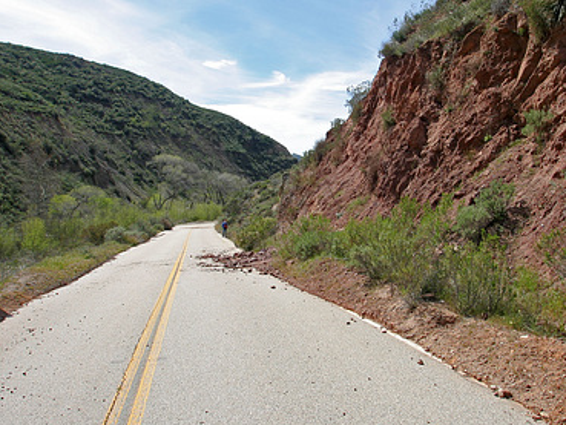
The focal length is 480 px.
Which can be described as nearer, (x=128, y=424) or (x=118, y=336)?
(x=128, y=424)

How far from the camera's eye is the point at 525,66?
11447mm

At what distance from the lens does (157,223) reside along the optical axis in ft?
190

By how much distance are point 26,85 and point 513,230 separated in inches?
3486

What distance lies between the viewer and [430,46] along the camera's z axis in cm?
1622

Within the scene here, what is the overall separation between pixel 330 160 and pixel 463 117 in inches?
446

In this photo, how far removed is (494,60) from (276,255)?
9925 mm

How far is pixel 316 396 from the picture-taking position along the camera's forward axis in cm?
481

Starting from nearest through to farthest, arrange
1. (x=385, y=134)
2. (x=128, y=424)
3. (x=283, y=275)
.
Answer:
(x=128, y=424), (x=283, y=275), (x=385, y=134)

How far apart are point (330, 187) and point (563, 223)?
14104 millimetres

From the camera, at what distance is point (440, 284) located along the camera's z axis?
26.1 ft

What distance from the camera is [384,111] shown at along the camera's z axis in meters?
18.7

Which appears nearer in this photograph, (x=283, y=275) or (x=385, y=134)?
(x=283, y=275)

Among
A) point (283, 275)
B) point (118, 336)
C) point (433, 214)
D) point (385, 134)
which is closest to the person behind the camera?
point (118, 336)

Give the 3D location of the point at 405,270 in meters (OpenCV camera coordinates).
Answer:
(2.16, 1.01, 8.21)

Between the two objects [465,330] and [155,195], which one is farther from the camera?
[155,195]

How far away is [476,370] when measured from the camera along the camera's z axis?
16.9ft

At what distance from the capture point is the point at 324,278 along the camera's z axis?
1219 cm

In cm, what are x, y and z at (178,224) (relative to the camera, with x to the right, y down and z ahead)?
(-1468, 165, 7237)

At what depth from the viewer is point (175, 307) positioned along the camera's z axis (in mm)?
10168

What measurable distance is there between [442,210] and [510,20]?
19.9 feet

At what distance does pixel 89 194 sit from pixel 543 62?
2109 inches

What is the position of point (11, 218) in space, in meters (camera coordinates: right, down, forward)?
(-21.59, 0.39, 41.97)
